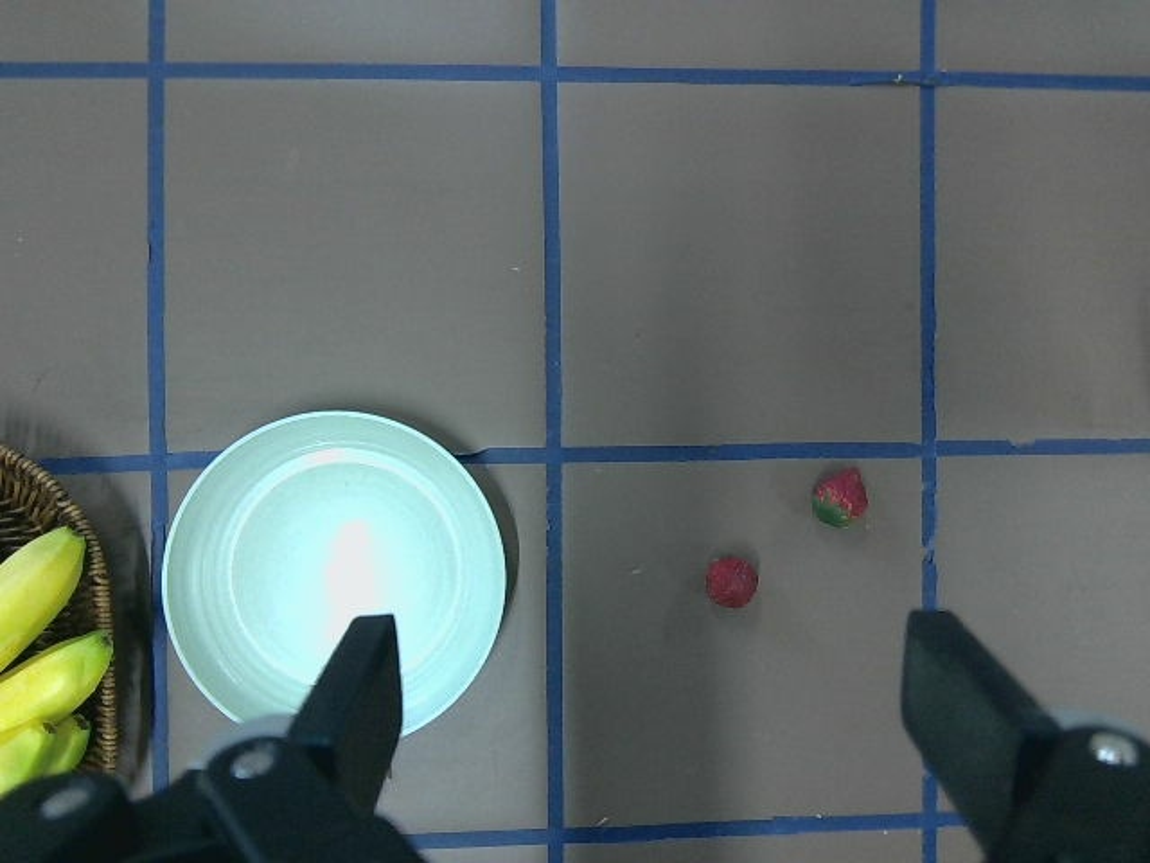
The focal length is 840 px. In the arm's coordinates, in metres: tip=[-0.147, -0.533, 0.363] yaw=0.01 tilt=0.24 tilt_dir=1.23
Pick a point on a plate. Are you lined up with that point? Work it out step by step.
Plate: pixel (333, 516)
Spot straight below the gripper: (574, 502)
Error right in the image ≈ -0.144 m
Error up in the image ≈ -0.006 m
Image right, in the arm's axes = (cos(yaw), sin(yaw)) = (cos(0.01), sin(0.01)) = (1.000, 0.010)
Image up, in the arm's axes = (-sin(yaw), cos(yaw)) = (-0.010, 1.000)
Move = error right × image right + error up × image up = -0.144 × (1.000, 0.010) + (-0.006) × (-0.010, 1.000) = (-0.144, -0.007) m
Goal = tip + move = (-0.147, -0.533) + (-0.144, -0.007) = (-0.291, -0.540) m
Distance to move = √((-0.144)² + (-0.007)²) = 0.144 m
Lined up (within 0.02 m)? 0.144 ≥ 0.02, so no
